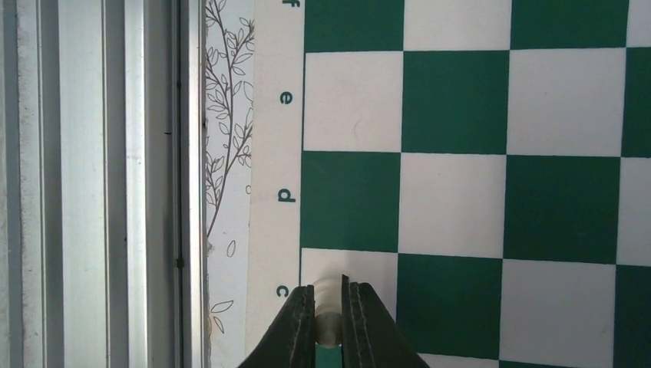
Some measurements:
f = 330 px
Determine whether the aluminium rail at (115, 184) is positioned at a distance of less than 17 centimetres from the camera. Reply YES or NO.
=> YES
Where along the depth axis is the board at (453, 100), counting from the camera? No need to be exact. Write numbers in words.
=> Twelve centimetres
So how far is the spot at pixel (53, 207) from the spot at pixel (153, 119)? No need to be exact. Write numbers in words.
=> Six centimetres
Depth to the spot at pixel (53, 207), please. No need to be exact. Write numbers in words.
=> Fourteen centimetres
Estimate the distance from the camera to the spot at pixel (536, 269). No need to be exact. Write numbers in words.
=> Twelve centimetres
